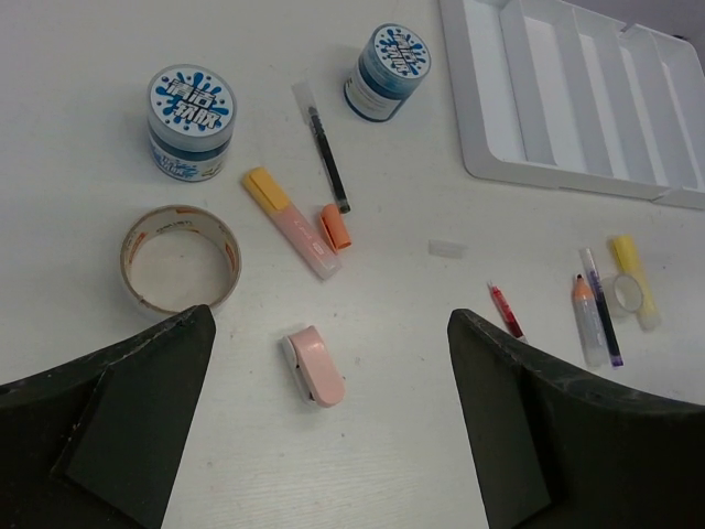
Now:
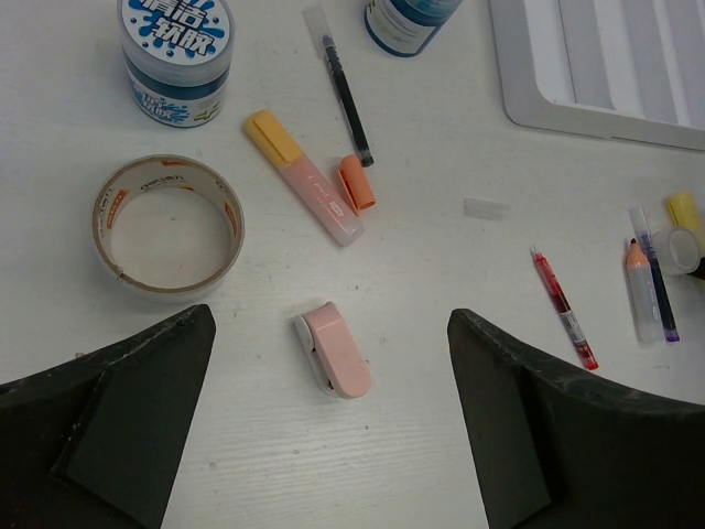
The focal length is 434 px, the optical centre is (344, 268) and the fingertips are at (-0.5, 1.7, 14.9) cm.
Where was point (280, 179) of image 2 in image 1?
[271, 223]
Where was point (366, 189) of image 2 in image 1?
[343, 231]
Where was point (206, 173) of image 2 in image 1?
[211, 219]
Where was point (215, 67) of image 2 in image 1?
[220, 137]
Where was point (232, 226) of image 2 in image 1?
[231, 262]
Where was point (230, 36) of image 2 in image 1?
[233, 114]
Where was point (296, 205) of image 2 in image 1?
[285, 245]
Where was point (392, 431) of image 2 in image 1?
[365, 439]
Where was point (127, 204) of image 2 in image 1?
[144, 244]
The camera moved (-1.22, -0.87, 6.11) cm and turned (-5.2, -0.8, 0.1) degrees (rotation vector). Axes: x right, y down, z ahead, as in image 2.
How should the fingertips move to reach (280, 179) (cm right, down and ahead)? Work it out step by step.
Match in image 1: (271, 223)
Lens distortion: small
Without the rotation = (271, 223) rotated by (5.2, 0.8, -0.1) degrees = (276, 183)
Parallax in x = 276 - 280 = -4 px, too small to triangulate
Estimated depth ≈ 32.3 cm
Right of the camera = (x - centre x) × depth / focal length = (280 - 344) × 32.3 / 434 = -4.8 cm
Down from the camera = (y - centre y) × depth / focal length = (179 - 268) × 32.3 / 434 = -6.6 cm
Offset = (right, down, depth) - fingertips = (-4.8, -6.6, 32.3) - (-0.5, 1.7, 14.9) = (-4.3, -8.3, 17.4) cm
If I closed now, would that point be between the fingertips? no
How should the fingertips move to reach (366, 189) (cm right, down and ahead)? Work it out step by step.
Match in image 1: (343, 231)
Lens distortion: small
Without the rotation = (343, 231) rotated by (5.2, 0.8, -0.1) degrees = (349, 191)
Parallax in x = 349 - 366 = -17 px
Pixels from centre = 349 - 344 = 5 px
Depth = (focal length × move right - pixels from centre × move ahead) / parallax = (434 × (-1.22) - 5 × 6.11) / (-17) = (-529.48 - 30.55) / (-17) = -560.03 / (-17) = 32.9 cm
Right of the camera = (x - centre x) × depth / focal length = (366 - 344) × 32.9 / 434 = 1.7 cm
Down from the camera = (y - centre y) × depth / focal length = (189 - 268) × 32.9 / 434 = -6.0 cm
Offset = (right, down, depth) - fingertips = (1.7, -6.0, 32.9) - (-0.5, 1.7, 14.9) = (2.2, -7.7, 18.0) cm
If I closed now, would that point be between the fingertips? no
